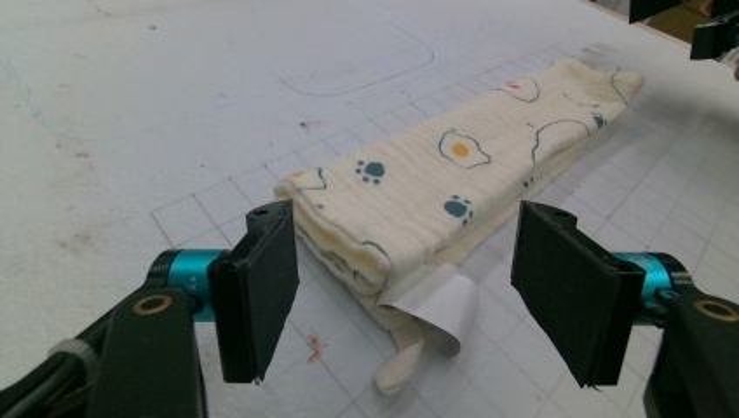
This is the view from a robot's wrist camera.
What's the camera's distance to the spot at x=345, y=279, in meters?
About 0.151 meters from the camera.
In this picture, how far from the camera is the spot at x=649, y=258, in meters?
I'd estimate 0.078 meters.
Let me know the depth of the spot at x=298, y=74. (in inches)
About 10.6 inches from the camera.
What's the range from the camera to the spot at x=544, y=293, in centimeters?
Approximately 8.9 centimeters.
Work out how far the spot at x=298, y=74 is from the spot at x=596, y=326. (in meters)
Approximately 0.250 meters.
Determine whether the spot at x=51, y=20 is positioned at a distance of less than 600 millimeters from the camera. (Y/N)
Y
